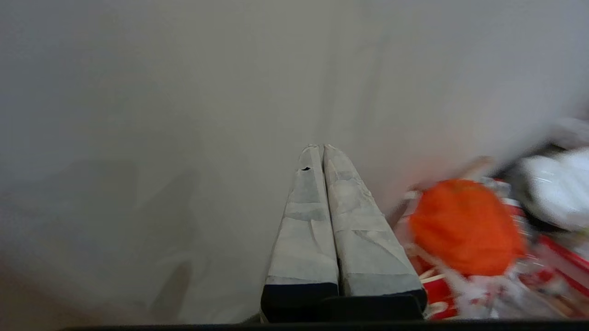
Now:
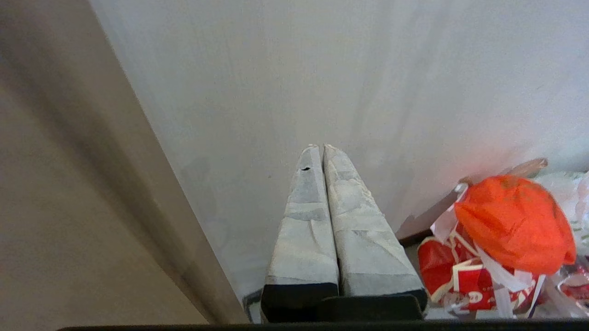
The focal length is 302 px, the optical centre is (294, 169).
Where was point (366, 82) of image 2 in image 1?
[290, 114]
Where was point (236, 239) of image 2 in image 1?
[184, 287]
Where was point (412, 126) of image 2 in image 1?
[349, 148]
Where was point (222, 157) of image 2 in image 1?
[144, 212]
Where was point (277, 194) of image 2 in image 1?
[219, 236]
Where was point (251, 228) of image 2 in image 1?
[198, 273]
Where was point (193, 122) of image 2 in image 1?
[99, 182]
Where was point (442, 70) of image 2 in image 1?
[368, 91]
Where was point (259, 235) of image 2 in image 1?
[210, 278]
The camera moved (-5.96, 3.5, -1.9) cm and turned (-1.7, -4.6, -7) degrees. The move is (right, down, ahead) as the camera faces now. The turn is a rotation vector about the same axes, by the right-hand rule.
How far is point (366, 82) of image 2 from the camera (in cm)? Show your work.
Match in image 1: (290, 114)
Lens distortion: small
Without the rotation = (290, 114) rotated by (1.7, 4.6, 7) degrees = (322, 106)
Shift in x = 322 - 366 = -44 px
Pixels from centre = 322 - 294 = 28 px
Depth = (focal length * move right - pixels from centre * move ahead) / shift = (302 * (-5.96) - 28 * (-1.9)) / (-44) = (-1799.92 - (-53.2)) / (-44) = -1746.72 / (-44) = 39.7 cm
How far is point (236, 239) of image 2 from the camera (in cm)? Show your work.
Match in image 1: (184, 287)
Lens distortion: small
Without the rotation = (184, 287) rotated by (1.7, 4.6, 7) degrees = (199, 262)
Shift in x = 199 - 236 = -37 px
Pixels from centre = 199 - 294 = -95 px
Depth = (focal length * move right - pixels from centre * move ahead) / shift = (302 * (-5.96) - (-95) * (-1.9)) / (-37) = (-1799.92 - 180.5) / (-37) = -1980.42 / (-37) = 53.5 cm
